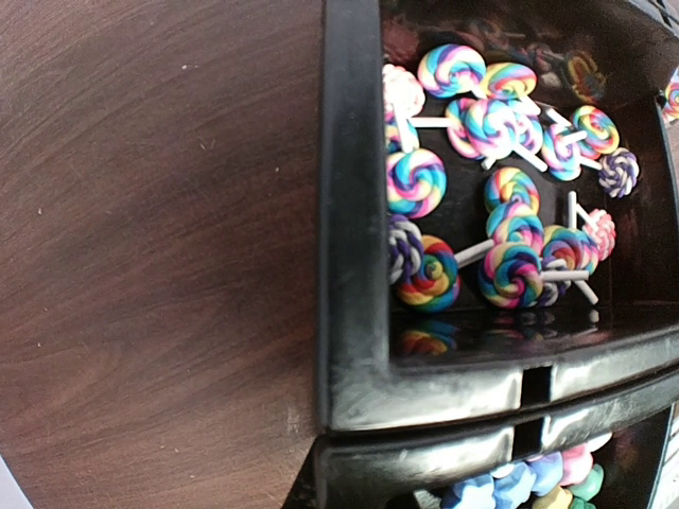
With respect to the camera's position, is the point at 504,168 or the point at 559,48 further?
the point at 504,168

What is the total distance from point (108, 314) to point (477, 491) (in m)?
0.209

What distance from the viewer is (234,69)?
0.590 ft

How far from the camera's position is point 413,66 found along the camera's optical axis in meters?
0.131

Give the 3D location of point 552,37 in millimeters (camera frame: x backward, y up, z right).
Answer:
(-100, 85, 76)

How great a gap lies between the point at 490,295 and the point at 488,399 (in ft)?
0.276

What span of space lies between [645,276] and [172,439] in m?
0.271

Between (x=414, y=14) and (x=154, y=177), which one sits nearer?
(x=414, y=14)

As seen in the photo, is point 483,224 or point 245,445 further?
point 245,445

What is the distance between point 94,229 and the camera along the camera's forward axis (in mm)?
174

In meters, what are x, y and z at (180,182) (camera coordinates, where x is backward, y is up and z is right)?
(-0.179, 0.045, -0.092)

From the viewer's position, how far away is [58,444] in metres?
0.172

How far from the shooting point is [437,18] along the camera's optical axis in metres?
0.100

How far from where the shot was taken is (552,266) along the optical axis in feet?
0.416

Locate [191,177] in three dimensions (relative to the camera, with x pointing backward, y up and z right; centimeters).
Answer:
(-17.9, 4.8, -8.6)

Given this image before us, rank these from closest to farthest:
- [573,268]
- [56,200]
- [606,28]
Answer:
1. [606,28]
2. [573,268]
3. [56,200]

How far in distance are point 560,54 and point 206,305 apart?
0.207 metres

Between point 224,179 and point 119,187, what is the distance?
0.217 ft

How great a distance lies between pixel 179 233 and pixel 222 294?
0.041 metres

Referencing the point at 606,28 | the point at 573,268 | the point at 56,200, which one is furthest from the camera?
the point at 56,200

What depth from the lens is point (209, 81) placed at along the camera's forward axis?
0.585 ft

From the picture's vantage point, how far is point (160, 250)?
17.9 cm

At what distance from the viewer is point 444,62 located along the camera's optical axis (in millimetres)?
118
